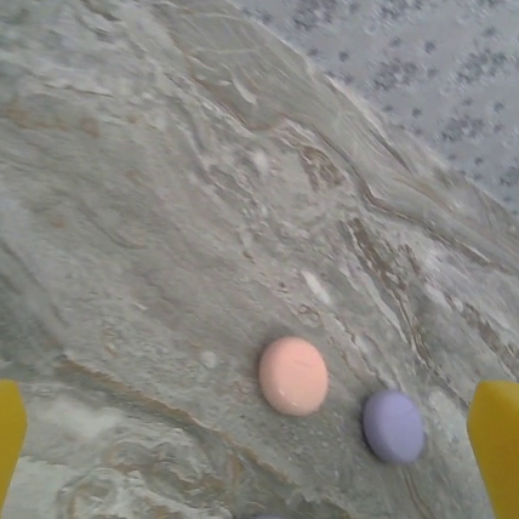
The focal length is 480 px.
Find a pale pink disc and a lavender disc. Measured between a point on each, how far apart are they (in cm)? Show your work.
Pale pink disc: at (294, 375), depth ≈ 29.7 cm
Lavender disc: at (393, 426), depth ≈ 32.7 cm
Difference in the image plane ≈ 8.5 cm
Depth difference = 32.7 - 29.7 = 3.0 cm
Straight-line distance = √(difference in the image plane² + depth difference²) = √(8.5² + 3.0²) = 9.0 cm
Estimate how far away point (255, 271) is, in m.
0.340
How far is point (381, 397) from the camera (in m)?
0.338
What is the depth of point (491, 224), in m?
0.582
